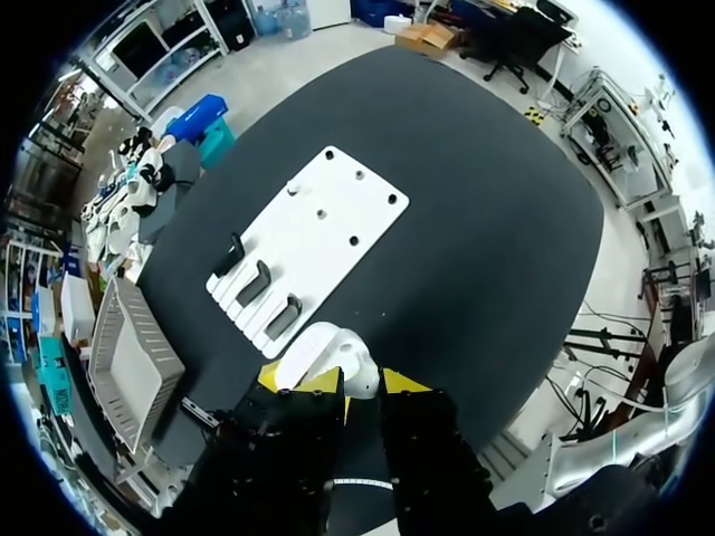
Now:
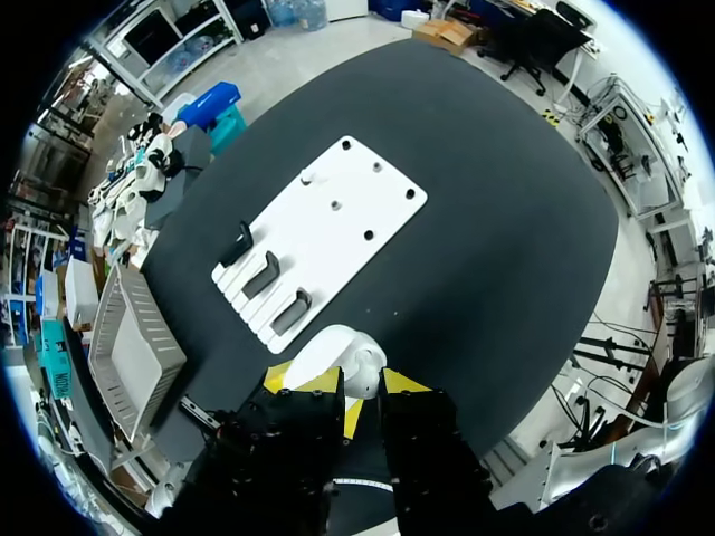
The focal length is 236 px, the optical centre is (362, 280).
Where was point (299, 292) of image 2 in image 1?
[290, 297]
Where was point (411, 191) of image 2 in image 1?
[393, 196]
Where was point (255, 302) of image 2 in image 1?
[248, 309]
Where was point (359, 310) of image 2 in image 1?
[348, 313]
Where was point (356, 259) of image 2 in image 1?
[343, 264]
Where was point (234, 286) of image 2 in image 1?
[228, 295]
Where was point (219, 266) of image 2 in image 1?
[213, 276]
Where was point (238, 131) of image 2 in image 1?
[226, 143]
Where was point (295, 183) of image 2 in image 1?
[282, 194]
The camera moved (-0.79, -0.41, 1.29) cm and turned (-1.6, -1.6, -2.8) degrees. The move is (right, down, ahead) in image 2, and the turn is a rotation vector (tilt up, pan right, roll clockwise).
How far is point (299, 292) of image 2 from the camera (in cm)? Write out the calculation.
Match in image 1: (290, 297)
Lens distortion: small
With the camera's turn undone = (290, 297) rotated by (1.6, 1.6, 2.8) degrees = (297, 287)
Disparity in y = 287 - 292 = -5 px, too small to triangulate
Estimated depth ~ 26.1 cm
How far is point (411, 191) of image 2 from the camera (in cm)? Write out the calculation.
Match in image 1: (393, 196)
Lens distortion: small
With the camera's turn undone = (393, 196) rotated by (1.6, 1.6, 2.8) degrees = (404, 190)
Disparity in x = 404 - 411 = -7 px, too small to triangulate
Estimated depth ~ 29.1 cm
